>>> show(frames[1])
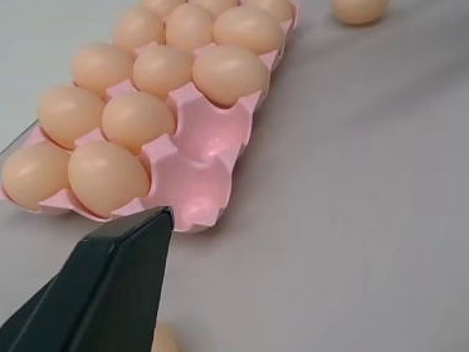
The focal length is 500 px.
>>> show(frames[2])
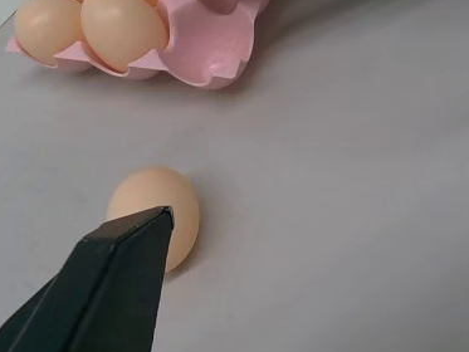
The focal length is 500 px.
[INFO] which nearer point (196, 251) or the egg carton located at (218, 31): Point (196, 251)
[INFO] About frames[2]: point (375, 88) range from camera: 248 millimeters
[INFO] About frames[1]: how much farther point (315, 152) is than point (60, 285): 240 millimeters
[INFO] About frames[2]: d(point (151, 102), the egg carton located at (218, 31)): 53 millimeters
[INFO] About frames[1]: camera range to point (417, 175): 279 millimeters
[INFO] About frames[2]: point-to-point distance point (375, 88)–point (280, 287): 114 millimeters
